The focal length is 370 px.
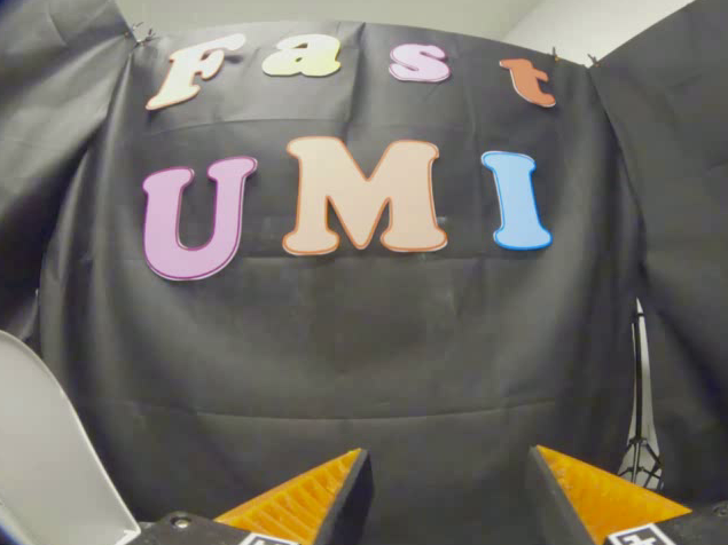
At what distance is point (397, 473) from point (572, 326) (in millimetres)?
514

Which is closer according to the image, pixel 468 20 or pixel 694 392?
pixel 694 392

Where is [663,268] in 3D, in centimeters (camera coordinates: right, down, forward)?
(78.6, -2.1, 74.9)

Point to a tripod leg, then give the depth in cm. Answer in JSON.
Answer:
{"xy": [641, 437], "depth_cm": 80.1}

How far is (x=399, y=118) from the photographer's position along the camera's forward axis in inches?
32.24

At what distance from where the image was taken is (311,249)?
0.701 meters

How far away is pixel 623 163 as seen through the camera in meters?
0.900

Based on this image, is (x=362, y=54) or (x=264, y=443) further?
(x=362, y=54)

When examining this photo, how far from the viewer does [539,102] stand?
0.926 meters

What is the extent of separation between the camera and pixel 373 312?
681mm

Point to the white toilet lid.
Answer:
[38,451]

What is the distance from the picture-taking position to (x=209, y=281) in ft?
2.192

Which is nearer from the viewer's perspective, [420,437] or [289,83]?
[420,437]

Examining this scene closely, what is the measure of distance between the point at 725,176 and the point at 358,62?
1.041 meters

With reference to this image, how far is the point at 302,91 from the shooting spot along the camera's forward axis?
0.814 meters

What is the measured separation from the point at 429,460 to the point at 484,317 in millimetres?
348

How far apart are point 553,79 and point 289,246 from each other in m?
1.080

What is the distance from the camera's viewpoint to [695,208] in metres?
0.656

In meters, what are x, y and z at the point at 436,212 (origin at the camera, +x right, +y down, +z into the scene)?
(0.148, -0.146, 0.758)
